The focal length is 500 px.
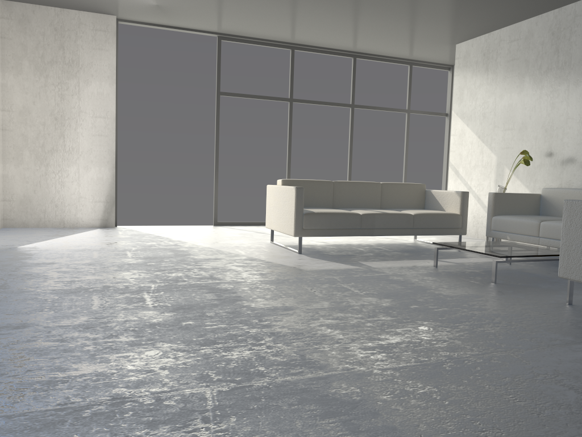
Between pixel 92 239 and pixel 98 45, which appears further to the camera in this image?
pixel 98 45

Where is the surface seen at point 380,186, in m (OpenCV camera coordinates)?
(0.95, -0.34, 5.37)

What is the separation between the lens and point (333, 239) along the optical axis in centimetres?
560

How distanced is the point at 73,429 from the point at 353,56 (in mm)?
6780

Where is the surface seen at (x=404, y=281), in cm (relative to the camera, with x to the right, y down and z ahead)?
(76, 42, 337)

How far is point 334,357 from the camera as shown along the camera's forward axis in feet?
6.17

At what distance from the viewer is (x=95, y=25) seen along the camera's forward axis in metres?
5.85

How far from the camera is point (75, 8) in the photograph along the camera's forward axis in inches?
225

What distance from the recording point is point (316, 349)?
196 cm

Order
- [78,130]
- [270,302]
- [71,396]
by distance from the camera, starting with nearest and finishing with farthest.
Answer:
[71,396], [270,302], [78,130]

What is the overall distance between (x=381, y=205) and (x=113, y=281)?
10.3ft

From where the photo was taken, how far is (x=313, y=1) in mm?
5248

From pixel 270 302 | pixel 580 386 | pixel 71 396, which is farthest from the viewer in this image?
pixel 270 302

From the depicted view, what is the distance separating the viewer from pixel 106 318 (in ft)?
7.47

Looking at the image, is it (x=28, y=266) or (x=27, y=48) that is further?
(x=27, y=48)

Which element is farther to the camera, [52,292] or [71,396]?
[52,292]

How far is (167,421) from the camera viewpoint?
4.41 ft

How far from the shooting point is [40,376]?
5.28 ft

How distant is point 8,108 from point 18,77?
37cm

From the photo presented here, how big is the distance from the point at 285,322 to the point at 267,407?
2.85 feet

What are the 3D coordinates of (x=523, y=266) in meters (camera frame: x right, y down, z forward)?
(1.94, 0.40, 4.20)

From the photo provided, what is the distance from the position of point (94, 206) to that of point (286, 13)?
3.16 metres

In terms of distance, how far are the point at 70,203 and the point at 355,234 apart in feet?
11.3
